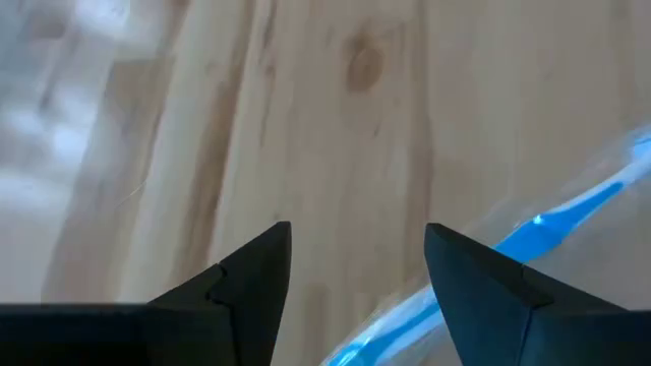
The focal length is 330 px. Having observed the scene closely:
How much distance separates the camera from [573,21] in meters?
0.150

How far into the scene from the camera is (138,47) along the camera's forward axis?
19.8 cm

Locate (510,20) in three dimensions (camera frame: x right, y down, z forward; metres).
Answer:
(0.088, -0.079, 0.156)

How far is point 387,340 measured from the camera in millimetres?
128

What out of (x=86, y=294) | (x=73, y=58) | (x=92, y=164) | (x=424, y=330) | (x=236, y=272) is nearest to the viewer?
(x=236, y=272)

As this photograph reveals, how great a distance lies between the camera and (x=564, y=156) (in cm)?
13.5

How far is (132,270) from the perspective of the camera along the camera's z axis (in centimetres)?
15.9

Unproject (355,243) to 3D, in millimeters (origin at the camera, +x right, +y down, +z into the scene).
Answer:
(12, 25, 142)

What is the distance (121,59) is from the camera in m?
0.198

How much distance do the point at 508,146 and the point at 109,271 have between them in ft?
0.642

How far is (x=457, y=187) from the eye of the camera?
14.0 cm

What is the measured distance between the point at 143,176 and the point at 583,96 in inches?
8.36

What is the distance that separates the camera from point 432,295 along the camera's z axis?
0.128 metres

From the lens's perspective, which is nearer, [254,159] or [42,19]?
[254,159]

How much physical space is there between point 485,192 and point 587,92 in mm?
63

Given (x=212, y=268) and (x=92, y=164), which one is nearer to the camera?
(x=212, y=268)

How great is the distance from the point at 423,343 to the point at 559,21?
0.156 metres
